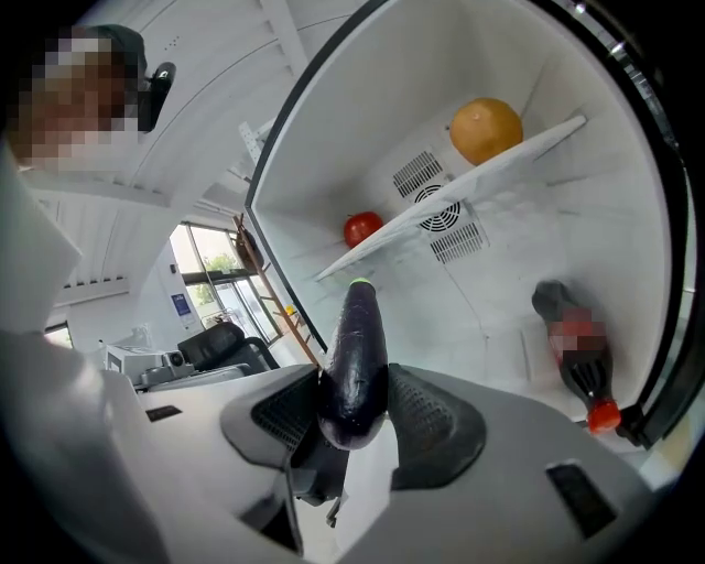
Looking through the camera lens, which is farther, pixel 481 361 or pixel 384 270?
pixel 384 270

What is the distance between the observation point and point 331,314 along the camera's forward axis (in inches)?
10.44

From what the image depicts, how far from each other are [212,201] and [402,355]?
5.668 meters

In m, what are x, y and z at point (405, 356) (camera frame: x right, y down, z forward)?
(0.115, 0.160, 0.333)

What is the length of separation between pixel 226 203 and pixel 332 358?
19.433 feet

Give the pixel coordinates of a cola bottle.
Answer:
[577, 354]

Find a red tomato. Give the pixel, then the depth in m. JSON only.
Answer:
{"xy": [361, 229], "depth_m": 0.291}

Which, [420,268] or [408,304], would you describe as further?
[408,304]

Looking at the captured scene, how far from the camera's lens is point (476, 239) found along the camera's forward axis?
240mm

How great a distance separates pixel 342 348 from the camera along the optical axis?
0.348 ft

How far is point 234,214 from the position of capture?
4.626 metres

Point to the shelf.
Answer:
(463, 194)

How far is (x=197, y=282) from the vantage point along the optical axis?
3.059 m

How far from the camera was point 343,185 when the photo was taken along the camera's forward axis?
1.012 ft

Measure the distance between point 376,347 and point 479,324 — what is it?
0.295 m

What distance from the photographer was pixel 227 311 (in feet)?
11.798

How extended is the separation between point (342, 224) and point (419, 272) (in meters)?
0.187

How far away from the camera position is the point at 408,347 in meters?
0.344

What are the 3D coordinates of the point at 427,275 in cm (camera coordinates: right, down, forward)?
(15.1, -1.2, 31.7)
